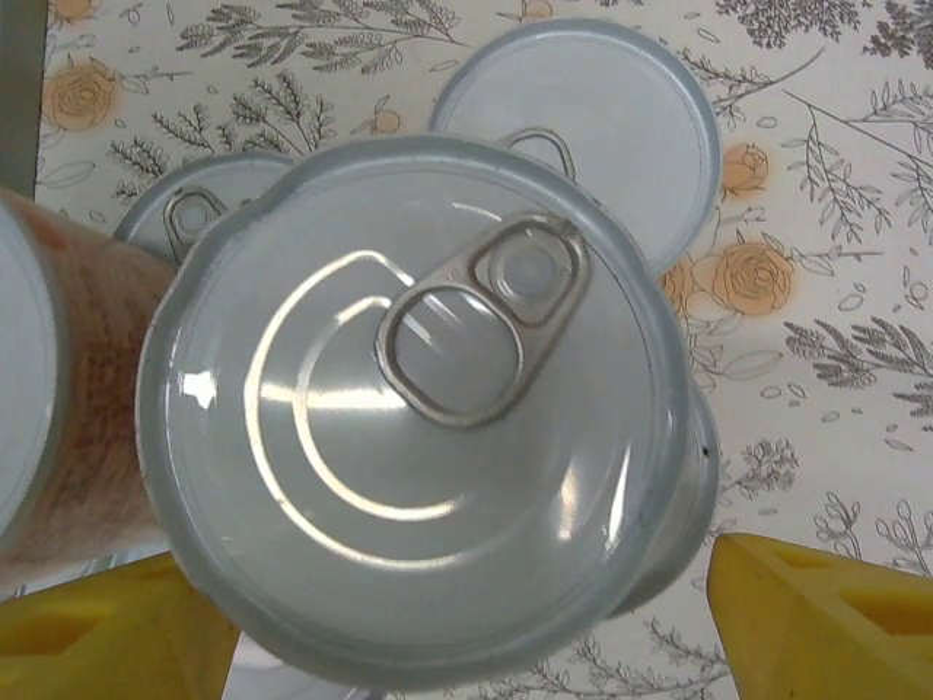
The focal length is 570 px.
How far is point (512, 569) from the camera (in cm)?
7.0
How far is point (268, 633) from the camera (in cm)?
6.6
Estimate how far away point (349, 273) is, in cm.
7.8
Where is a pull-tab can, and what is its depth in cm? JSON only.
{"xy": [423, 394], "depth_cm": 7.6}
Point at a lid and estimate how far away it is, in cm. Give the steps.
Pixel: (583, 124)
Endpoints: (483, 48), (714, 196)
Span in pixels = sqrt((714 - 483)^2 + (196 - 48)^2) = 274 px
Actual span ≈ 7.0 cm
Depth = focal length * actual span / span in pixels = 570 * 7.0 / 274 = 14.6 cm
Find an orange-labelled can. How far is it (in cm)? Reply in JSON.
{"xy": [80, 379], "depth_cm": 8.5}
